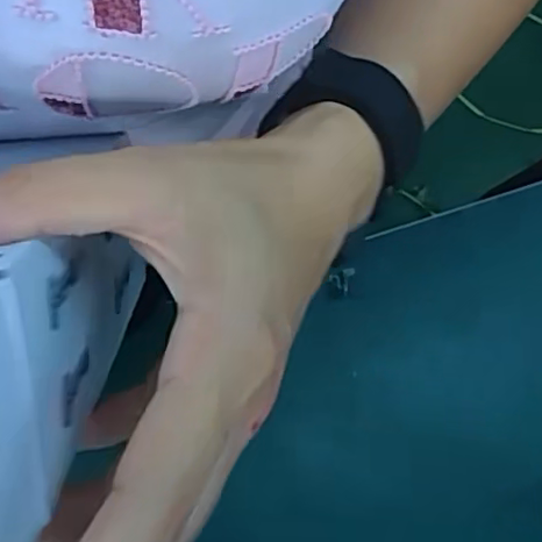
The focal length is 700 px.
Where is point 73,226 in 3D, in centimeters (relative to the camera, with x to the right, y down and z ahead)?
(-5.1, -1.2, 18.0)

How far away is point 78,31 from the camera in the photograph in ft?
0.573

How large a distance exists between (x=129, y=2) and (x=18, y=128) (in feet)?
0.360

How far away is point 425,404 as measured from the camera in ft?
1.850

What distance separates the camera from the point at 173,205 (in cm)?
18.9

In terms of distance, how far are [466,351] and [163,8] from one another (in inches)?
18.37

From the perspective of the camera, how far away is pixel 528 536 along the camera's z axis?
525 millimetres

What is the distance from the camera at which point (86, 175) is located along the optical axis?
18.3 centimetres

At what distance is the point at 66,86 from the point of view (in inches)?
7.81

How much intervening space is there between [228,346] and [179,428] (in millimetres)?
23

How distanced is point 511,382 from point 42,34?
491mm

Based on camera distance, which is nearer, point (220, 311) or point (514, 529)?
point (220, 311)

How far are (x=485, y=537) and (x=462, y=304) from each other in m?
0.175

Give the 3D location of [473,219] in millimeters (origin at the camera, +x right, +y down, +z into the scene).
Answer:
(177, -47, 604)

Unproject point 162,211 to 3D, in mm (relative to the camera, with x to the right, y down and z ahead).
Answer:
(-29, -17, 188)

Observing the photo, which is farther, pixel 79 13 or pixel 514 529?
pixel 514 529

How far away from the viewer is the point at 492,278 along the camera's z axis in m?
0.593

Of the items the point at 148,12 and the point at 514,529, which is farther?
the point at 514,529

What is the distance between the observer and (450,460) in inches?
21.51

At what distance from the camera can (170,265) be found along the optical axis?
0.184 meters
